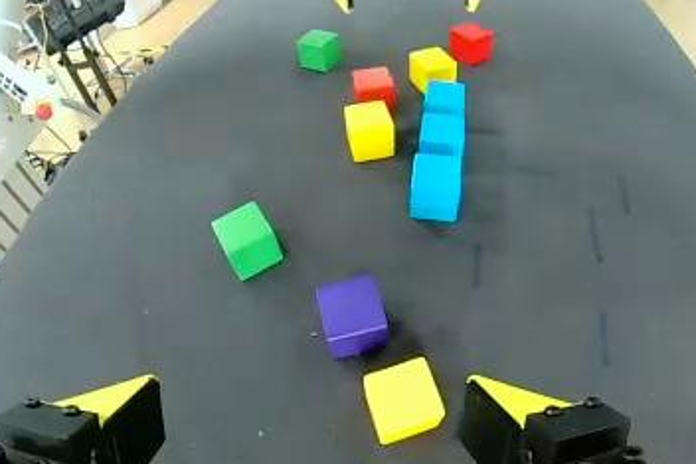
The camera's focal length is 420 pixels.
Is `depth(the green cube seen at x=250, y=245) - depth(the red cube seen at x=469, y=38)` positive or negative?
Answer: Negative
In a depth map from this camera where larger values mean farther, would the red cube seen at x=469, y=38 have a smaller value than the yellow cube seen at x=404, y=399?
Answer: No
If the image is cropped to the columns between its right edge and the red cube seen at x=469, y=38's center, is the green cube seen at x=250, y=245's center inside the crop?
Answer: No
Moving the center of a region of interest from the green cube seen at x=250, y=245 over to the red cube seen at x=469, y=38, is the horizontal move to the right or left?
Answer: Right
